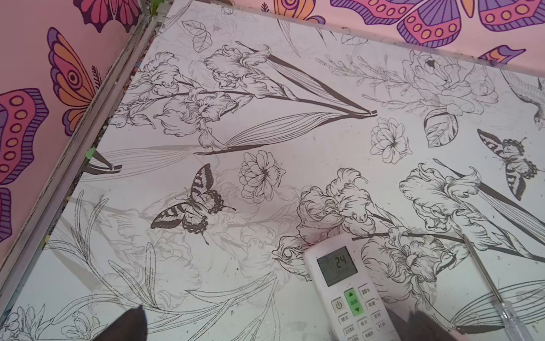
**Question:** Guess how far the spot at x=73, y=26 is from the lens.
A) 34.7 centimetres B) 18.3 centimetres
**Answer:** A

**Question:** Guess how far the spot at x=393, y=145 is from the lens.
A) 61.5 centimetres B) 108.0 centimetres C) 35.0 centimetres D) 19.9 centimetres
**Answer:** C

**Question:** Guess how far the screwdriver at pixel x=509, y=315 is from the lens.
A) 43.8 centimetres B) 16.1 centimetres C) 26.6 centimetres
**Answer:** C

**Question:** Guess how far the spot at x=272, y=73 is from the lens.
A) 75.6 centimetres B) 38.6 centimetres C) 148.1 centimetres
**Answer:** B

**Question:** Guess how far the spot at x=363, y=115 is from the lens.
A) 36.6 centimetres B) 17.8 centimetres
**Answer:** A

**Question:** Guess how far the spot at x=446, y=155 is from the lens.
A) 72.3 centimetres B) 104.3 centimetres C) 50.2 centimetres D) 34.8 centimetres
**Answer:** D

